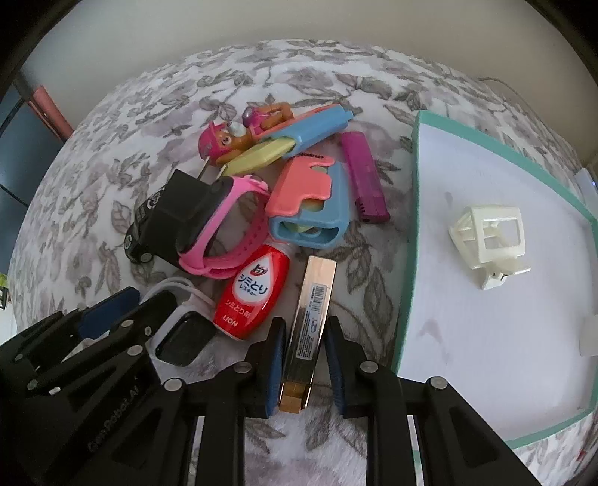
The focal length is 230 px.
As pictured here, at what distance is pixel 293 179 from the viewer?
0.398 ft

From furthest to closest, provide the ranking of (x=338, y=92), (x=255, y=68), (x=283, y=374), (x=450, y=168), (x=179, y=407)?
(x=255, y=68)
(x=338, y=92)
(x=450, y=168)
(x=283, y=374)
(x=179, y=407)

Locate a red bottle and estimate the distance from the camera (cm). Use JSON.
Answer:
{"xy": [250, 292], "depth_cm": 11.7}

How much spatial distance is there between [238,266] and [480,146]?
219mm

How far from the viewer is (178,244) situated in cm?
10.3

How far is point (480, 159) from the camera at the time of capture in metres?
0.148

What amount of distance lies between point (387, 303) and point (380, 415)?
0.081 meters

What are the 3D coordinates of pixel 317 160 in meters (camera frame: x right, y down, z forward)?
(0.010, -0.067, 0.138)

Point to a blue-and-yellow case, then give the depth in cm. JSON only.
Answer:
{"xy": [299, 140], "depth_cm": 13.0}

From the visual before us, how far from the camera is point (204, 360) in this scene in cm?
12.5

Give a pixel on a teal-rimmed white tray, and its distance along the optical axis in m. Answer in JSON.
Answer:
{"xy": [473, 336], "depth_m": 0.111}

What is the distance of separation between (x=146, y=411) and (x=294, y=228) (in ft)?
0.331

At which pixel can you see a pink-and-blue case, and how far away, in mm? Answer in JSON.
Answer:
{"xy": [310, 202], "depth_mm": 113}

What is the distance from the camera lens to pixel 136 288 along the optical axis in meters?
0.144

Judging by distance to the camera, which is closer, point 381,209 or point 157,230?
point 157,230

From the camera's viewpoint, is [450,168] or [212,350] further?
[450,168]

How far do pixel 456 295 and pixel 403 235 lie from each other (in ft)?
0.173

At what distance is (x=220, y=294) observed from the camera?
13.7cm

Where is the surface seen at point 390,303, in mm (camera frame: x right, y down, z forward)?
(51, 23, 127)

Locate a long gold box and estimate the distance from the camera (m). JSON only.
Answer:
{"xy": [310, 322], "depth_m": 0.110}

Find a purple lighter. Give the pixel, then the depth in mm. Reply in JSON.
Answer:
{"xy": [364, 176], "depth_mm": 145}

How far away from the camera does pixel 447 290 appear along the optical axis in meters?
0.122

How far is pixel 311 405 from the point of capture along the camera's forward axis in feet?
0.368
